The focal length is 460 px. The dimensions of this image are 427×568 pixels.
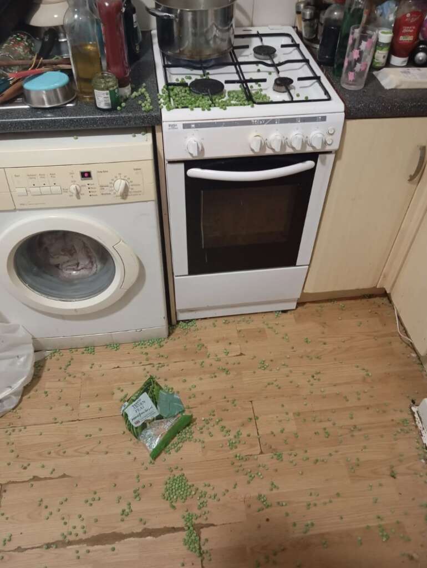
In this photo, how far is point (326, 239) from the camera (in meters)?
1.79

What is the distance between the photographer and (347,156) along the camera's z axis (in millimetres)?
1534

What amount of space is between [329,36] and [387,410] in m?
1.38

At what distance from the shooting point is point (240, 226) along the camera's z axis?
168 centimetres

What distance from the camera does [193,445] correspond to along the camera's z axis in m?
1.64

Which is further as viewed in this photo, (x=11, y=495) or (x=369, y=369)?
(x=369, y=369)

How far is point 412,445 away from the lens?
167 cm

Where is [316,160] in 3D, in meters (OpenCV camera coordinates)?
(0.34, -0.41, 1.52)

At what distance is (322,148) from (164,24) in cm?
65

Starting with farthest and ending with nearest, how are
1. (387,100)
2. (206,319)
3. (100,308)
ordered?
(206,319) → (100,308) → (387,100)

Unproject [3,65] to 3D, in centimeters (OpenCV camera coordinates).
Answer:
(-66, -69, 143)

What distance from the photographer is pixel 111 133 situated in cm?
142

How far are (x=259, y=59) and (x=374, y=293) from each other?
3.78ft

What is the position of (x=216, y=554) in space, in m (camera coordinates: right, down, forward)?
(0.01, 0.84, 1.41)

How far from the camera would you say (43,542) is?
1422 millimetres

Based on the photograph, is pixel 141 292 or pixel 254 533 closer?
pixel 254 533

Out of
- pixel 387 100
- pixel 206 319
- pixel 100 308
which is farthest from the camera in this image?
pixel 206 319

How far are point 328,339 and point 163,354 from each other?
2.37 ft

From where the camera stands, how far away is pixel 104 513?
1.48 m

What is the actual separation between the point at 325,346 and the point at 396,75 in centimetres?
107

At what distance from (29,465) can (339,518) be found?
1.07 m

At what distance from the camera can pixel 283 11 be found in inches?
72.2

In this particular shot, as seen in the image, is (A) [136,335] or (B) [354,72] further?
(A) [136,335]
